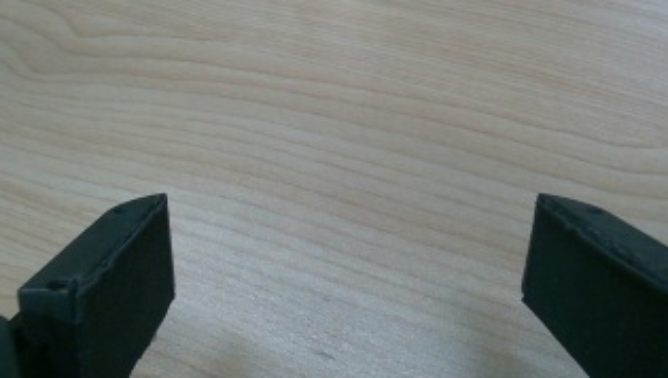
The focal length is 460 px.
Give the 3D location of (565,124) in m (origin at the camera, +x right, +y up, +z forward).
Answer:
(0.076, 0.021, 0.156)

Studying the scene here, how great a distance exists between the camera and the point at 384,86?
0.554 ft

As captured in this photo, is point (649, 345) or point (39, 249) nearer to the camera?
point (649, 345)

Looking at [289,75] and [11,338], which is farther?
[289,75]

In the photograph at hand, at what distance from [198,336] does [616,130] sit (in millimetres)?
145

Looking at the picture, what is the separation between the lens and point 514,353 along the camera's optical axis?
118mm

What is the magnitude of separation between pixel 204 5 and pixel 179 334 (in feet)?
0.474

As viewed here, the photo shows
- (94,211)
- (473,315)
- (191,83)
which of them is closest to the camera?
(473,315)

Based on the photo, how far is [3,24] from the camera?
0.657 ft

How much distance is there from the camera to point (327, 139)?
0.157m

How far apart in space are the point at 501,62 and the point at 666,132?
57mm

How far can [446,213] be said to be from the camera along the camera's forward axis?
0.140 metres

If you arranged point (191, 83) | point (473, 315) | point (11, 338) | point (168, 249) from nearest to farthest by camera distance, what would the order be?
point (11, 338) → point (168, 249) → point (473, 315) → point (191, 83)

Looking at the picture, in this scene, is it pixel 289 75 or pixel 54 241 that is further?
pixel 289 75

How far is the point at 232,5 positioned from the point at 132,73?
54 millimetres

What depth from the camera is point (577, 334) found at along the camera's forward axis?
0.082 m

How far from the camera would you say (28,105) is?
0.559 feet

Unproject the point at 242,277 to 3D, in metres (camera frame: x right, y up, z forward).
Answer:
(-0.026, -0.025, 0.131)

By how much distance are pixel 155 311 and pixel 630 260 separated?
79 mm

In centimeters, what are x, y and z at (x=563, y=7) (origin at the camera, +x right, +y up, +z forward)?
(9.1, 7.2, 18.8)

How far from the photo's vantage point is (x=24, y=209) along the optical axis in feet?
0.477

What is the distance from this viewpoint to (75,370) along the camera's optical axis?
0.197 ft

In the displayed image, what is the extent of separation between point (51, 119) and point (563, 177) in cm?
17.8
